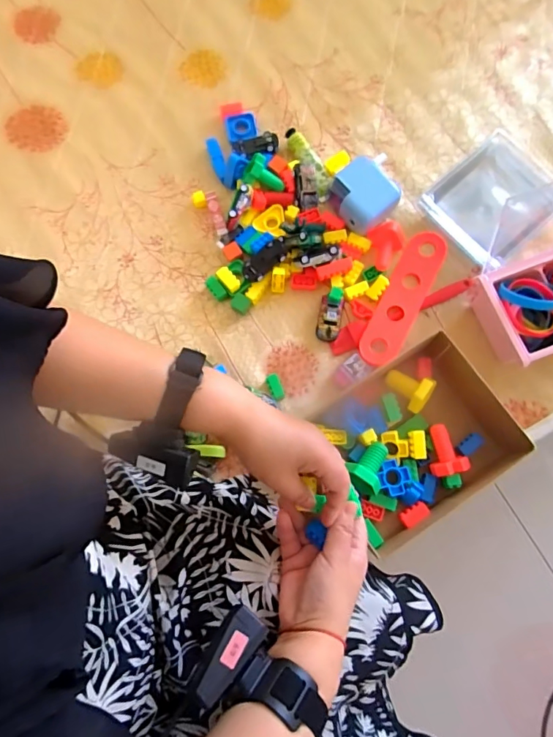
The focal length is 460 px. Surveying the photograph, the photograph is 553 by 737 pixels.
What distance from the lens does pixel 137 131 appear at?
692 millimetres

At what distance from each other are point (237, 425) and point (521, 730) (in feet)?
3.723

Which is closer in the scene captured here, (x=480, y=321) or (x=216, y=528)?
(x=216, y=528)

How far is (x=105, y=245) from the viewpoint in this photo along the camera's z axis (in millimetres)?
644

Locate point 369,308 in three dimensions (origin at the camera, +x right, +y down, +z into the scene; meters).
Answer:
(0.124, -0.080, 0.614)

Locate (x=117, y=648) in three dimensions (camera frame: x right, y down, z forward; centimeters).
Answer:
(-12.0, 21.1, 34.6)

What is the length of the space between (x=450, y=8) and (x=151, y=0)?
0.475 m

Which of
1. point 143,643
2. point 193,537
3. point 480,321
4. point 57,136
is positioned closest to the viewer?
point 143,643

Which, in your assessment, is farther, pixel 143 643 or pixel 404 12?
pixel 404 12

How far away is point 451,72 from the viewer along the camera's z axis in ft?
2.267

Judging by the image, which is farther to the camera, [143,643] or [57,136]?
[57,136]

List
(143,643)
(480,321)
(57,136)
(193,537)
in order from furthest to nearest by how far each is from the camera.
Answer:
1. (57,136)
2. (480,321)
3. (193,537)
4. (143,643)

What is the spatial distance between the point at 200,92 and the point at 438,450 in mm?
623

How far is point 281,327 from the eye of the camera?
2.035 feet

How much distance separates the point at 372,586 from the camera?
1.516ft

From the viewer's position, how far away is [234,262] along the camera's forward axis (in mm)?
627

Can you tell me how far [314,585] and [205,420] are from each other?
0.170 m

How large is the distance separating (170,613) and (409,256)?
1.662 feet

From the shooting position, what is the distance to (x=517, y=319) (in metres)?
0.540

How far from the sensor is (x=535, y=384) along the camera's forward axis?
587mm

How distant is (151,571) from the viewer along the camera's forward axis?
16.03 inches

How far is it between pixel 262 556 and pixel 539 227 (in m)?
0.528

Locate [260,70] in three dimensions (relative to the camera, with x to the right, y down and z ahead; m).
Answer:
(-0.024, -0.450, 0.694)
